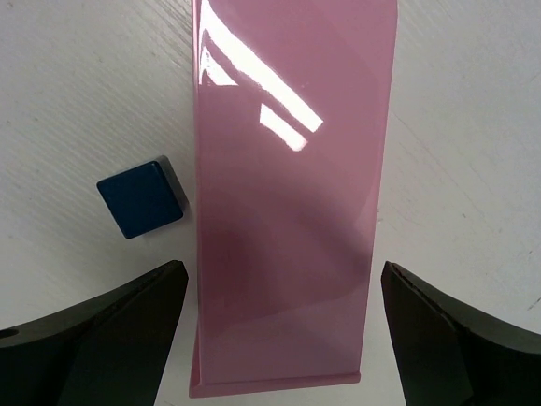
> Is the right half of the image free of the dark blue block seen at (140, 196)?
Yes
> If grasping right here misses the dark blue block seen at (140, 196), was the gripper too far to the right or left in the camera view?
Right
